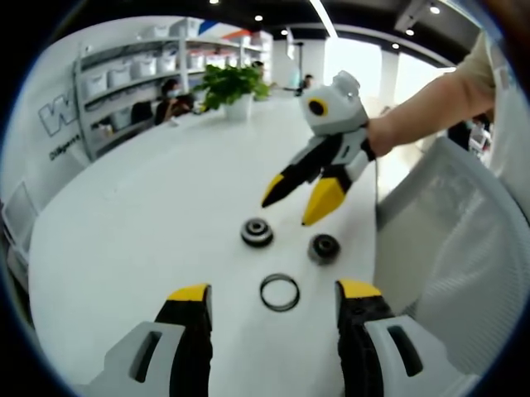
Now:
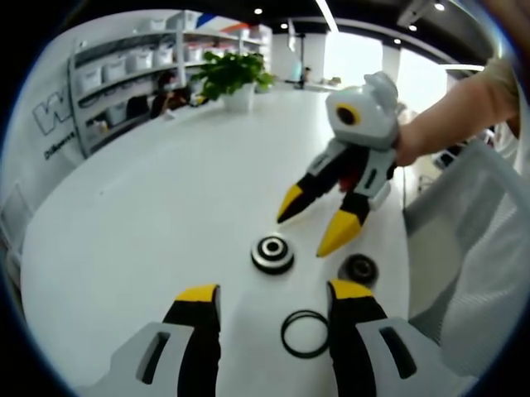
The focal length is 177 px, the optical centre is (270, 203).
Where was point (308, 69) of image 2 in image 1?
[309, 77]
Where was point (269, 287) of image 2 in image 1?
[254, 257]
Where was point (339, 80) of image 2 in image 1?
hidden
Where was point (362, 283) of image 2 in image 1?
[325, 254]
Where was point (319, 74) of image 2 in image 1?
[319, 80]
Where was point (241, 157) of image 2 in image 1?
[238, 161]
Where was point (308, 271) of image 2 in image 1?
[285, 247]
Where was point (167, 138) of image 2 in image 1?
[173, 144]
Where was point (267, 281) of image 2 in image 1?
[252, 252]
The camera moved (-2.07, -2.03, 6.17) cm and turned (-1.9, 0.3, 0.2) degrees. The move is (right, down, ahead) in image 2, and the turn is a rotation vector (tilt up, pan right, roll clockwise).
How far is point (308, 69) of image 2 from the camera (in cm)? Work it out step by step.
In image 1: (309, 77)
Lens distortion: too large to triangulate
Estimated depth ≈ 360.0 cm
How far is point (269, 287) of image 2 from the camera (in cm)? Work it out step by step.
In image 1: (254, 257)
Lens distortion: too large to triangulate
Estimated depth ≈ 15.8 cm
